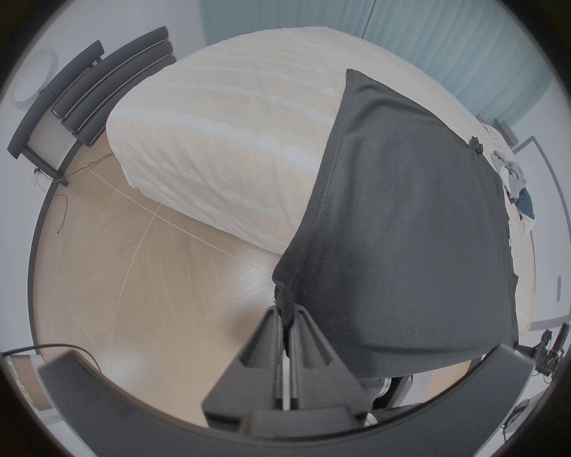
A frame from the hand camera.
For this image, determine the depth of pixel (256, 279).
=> 515 mm
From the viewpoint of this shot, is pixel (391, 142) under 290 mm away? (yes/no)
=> yes
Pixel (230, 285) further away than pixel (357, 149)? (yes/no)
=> yes
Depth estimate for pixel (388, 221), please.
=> 147 mm
